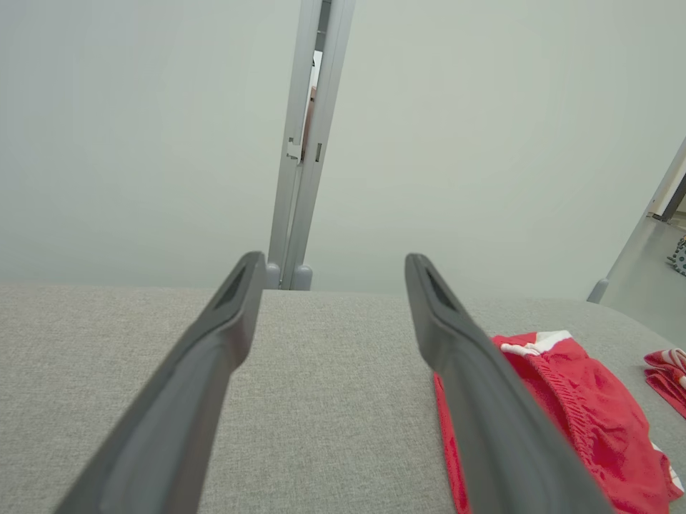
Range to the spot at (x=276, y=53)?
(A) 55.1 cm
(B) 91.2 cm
(A) 55.1 cm
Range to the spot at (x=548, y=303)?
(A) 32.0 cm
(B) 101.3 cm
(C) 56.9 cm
(C) 56.9 cm
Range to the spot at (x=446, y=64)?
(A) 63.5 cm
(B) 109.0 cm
(A) 63.5 cm
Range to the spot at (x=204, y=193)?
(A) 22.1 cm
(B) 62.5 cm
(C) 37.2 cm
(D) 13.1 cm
(B) 62.5 cm
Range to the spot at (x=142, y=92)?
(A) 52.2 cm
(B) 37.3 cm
(A) 52.2 cm
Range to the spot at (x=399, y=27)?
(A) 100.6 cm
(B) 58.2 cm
(B) 58.2 cm
